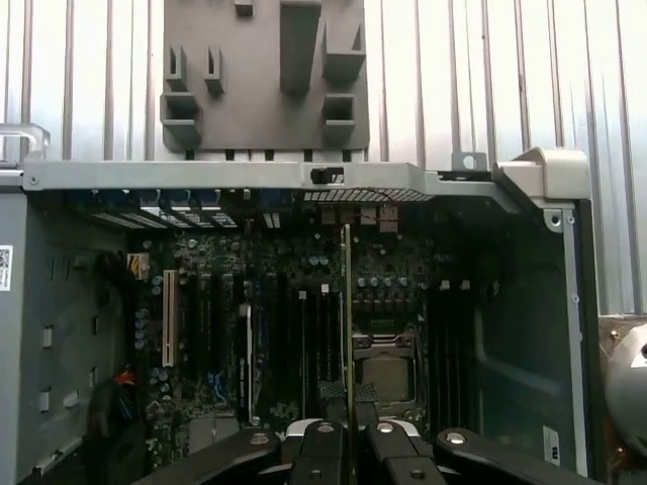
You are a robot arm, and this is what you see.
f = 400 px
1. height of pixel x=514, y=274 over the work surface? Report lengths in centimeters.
8.7
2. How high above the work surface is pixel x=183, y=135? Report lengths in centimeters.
2.3
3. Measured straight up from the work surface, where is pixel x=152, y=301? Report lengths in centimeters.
1.6
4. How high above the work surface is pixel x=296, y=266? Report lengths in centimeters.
1.6
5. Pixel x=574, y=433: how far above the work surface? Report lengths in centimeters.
16.3
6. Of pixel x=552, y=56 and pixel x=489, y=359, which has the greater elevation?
pixel x=489, y=359
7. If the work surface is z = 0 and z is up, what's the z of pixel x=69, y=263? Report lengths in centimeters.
11.3
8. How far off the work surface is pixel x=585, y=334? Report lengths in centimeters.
16.6
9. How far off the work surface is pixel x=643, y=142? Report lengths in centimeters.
0.0
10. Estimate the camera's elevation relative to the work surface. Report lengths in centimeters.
39.9
